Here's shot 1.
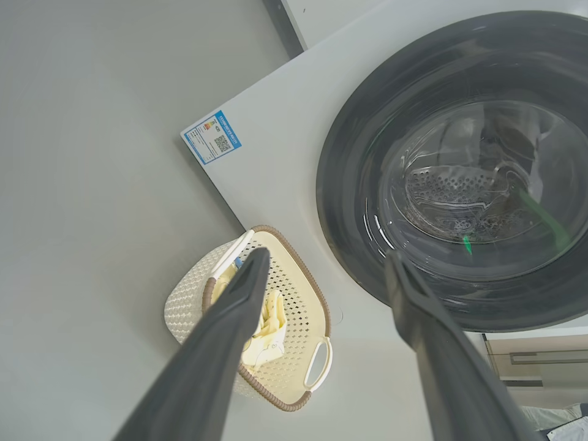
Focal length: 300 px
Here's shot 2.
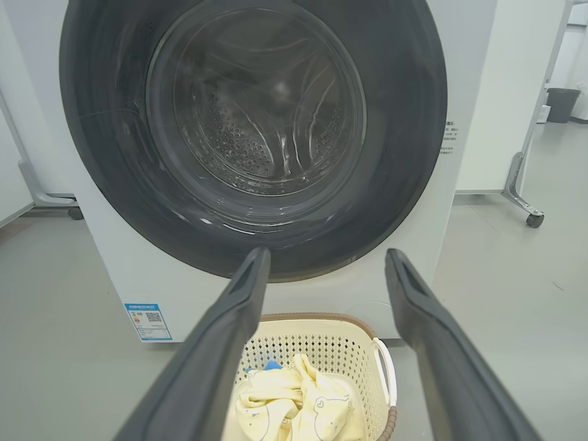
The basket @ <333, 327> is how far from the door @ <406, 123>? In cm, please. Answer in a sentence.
In the real scene, the door @ <406, 123> and the basket @ <333, 327> are separated by 36.5 centimeters, point to point.

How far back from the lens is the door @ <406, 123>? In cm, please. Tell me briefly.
Measured from the camera, the door @ <406, 123> is 36.2 centimeters away.

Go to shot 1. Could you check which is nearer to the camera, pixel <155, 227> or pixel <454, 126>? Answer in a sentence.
Comparing pixel <155, 227> with pixel <454, 126>, the nearer to the camera is pixel <454, 126>.

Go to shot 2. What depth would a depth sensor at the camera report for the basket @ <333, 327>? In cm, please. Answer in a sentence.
Judging by eye, the basket @ <333, 327> is 54.0 centimeters from the camera.

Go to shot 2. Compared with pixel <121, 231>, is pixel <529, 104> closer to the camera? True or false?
false

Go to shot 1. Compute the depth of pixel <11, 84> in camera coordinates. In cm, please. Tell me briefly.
Pixel <11, 84> is at a depth of 44.6 centimeters.

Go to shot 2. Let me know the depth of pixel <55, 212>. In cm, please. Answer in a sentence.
Seen from the camera, pixel <55, 212> lies at a depth of 126.9 centimeters.

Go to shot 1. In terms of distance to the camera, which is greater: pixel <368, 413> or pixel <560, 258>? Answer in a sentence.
Looking at pixel <368, 413> and pixel <560, 258>, the one further back is pixel <368, 413>.

